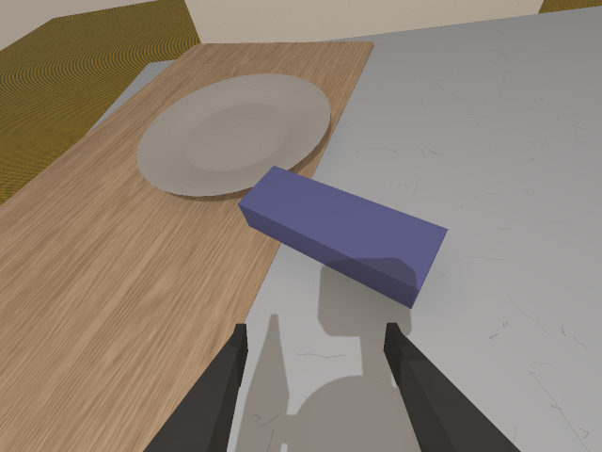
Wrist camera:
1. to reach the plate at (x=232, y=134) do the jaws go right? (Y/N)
N
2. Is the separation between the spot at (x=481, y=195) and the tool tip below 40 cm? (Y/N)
Y
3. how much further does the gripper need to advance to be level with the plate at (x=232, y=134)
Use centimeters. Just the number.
24.4
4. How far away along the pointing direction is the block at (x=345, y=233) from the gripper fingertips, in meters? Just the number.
0.067
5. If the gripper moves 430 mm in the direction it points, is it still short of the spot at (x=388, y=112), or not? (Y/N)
N
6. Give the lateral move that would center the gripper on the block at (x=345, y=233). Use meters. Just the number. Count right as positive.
0.024
